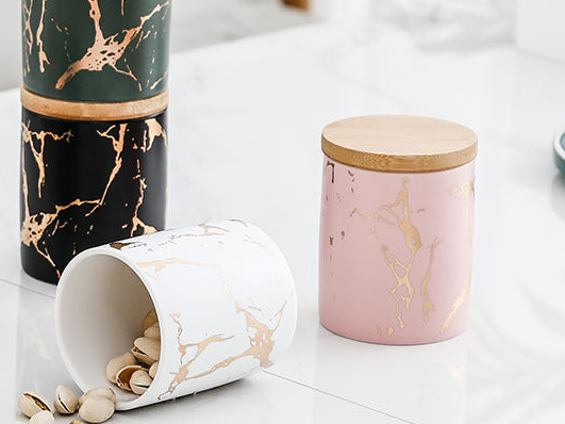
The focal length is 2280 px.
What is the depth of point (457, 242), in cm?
116.3
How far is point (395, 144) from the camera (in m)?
1.163
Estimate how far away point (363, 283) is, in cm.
116.9
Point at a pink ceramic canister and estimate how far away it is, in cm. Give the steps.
Position in the image: (396, 229)
Edges: (392, 342), (400, 116)
Size in pixels = sqrt((400 - 392)^2 + (342 - 116)^2) = 226 px
Physical size ≈ 11.5 cm
Depth = focal length * physical size / size in pixels = 2280 * 11.5 / 226 = 116.0 cm
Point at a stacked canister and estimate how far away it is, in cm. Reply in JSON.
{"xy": [92, 68], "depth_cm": 120.4}
